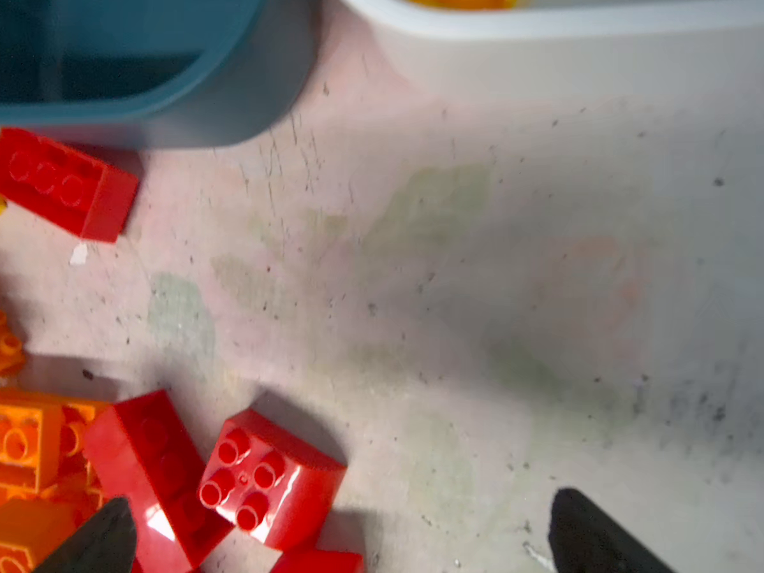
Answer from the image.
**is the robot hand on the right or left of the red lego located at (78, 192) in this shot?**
right

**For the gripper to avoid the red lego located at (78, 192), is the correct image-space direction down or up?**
down

